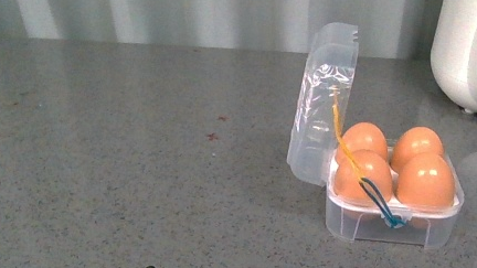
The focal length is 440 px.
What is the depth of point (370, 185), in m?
0.302
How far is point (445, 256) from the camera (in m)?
0.315
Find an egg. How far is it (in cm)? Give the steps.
Location: (417, 140)
Endpoints: (392, 155), (439, 136)
Apparent span = sqrt((439 - 392)^2 + (155 - 136)^2) = 51 px
Actual span: about 3.9 cm
Distance = focal length * actual span / apparent span = 440 * 3.9 / 51 = 33.6 cm
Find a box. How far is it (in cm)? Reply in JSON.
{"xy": [343, 217], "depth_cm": 31.4}
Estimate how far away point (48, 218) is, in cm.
32.9
